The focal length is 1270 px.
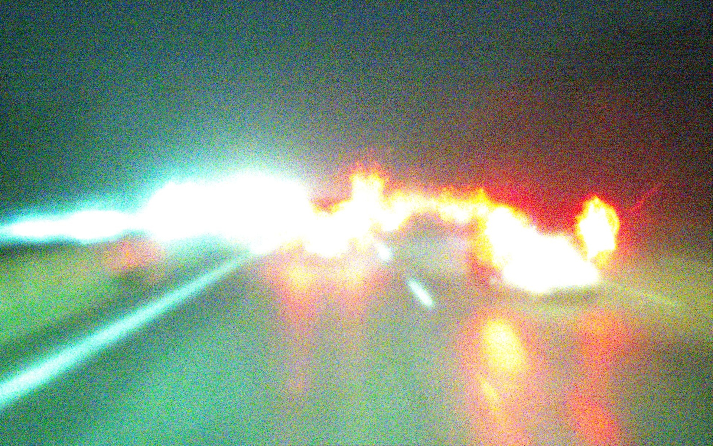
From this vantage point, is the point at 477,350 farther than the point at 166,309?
No

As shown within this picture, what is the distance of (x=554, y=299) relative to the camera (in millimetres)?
18099

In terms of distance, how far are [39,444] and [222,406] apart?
1.76 metres

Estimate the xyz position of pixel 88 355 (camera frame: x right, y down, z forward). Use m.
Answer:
(-2.66, 1.36, 12.71)

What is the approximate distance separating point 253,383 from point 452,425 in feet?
8.00

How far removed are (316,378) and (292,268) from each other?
18167mm

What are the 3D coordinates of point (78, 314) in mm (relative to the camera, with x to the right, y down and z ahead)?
(-3548, 1225, 16356)

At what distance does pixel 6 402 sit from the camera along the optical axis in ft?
31.5

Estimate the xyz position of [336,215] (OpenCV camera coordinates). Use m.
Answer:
(-0.41, -0.07, 29.02)

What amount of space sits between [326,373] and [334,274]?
17846mm

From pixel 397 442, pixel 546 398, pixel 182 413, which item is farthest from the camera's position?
pixel 546 398

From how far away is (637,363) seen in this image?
39.7 feet

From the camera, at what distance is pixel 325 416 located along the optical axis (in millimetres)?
8787

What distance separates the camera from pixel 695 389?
33.9 ft

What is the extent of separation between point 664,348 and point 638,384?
2.78 m

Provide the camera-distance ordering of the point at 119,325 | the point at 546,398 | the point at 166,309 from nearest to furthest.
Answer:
the point at 546,398
the point at 119,325
the point at 166,309

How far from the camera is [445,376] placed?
436 inches

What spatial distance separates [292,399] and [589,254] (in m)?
9.18

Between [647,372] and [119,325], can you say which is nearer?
[647,372]

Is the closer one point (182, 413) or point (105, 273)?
point (182, 413)

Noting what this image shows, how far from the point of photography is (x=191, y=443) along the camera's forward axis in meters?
7.92

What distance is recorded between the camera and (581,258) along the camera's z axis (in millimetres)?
17991

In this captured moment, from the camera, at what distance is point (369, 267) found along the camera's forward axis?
95.7 ft
